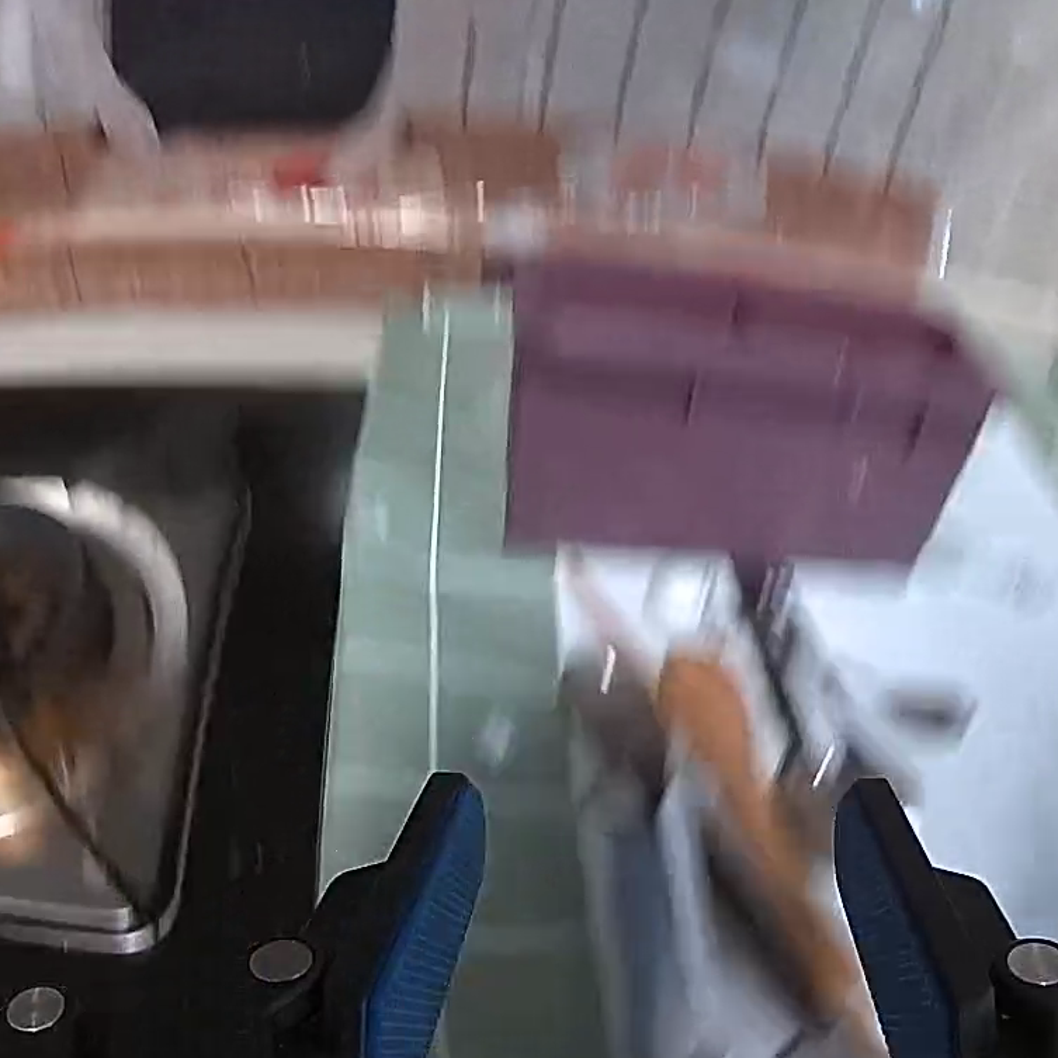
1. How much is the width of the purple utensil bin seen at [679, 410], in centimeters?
11.6 centimeters.
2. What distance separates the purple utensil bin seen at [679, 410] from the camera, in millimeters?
303 millimeters.
